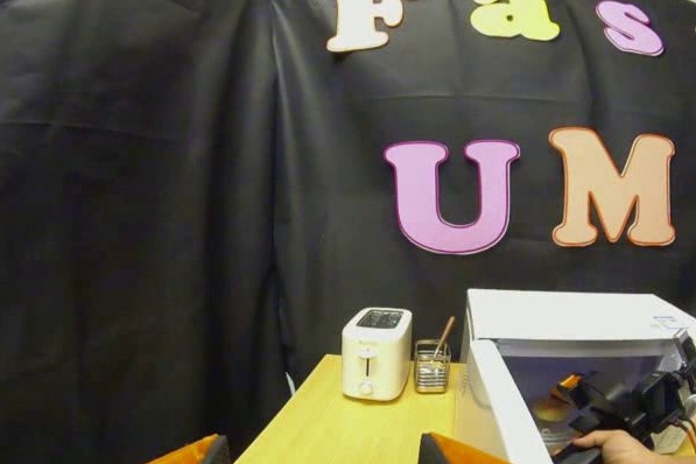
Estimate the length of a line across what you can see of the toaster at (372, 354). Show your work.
Real size ≈ 12.7 cm
Edges: (342, 354), (410, 354)
Size in pixels = 410 - 342 = 68 px
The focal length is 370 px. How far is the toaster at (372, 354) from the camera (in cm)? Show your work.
Depth = focal length * real size / size in pixels = 370 * 12.7 / 68 = 69.1 cm
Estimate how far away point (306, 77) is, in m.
0.883
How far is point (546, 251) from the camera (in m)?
0.725
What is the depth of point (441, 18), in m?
0.731
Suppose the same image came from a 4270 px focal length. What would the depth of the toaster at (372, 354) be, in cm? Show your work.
Depth = focal length * real size / size in pixels = 4270 * 12.7 / 68 = 797.5 cm
